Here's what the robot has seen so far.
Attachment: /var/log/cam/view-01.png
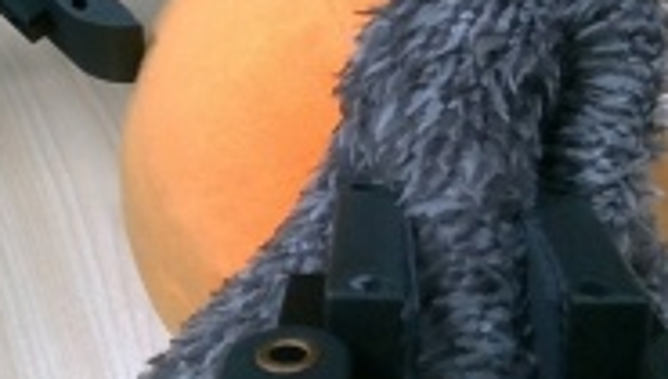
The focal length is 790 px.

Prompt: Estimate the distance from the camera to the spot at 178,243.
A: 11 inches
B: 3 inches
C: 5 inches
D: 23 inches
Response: C

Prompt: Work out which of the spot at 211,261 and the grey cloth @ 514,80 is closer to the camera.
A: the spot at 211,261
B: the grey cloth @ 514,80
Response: B

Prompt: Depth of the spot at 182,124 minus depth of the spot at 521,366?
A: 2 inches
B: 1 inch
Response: A

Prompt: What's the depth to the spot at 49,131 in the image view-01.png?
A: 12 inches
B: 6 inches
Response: A

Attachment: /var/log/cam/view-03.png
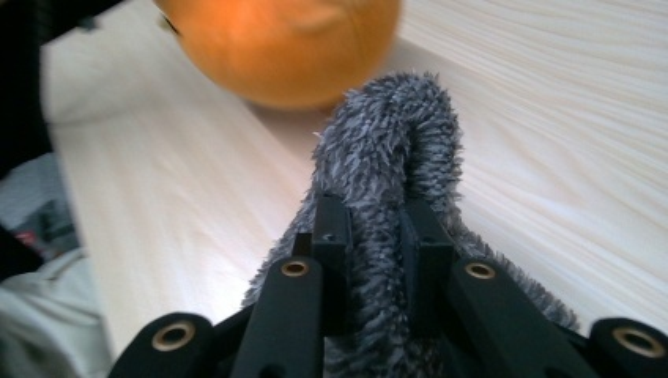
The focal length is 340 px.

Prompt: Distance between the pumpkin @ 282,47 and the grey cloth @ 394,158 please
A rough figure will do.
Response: 4 inches

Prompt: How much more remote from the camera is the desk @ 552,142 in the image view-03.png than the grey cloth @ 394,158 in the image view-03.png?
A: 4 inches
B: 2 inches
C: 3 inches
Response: A

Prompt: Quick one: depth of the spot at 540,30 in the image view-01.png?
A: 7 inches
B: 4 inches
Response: B

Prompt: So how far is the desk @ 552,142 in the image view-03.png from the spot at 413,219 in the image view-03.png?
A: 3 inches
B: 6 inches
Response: B

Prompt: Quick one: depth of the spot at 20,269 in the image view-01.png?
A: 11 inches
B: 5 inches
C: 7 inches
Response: A

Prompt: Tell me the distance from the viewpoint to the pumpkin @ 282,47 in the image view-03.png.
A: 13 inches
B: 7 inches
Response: B

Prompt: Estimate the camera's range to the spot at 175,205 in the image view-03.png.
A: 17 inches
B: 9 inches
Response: B

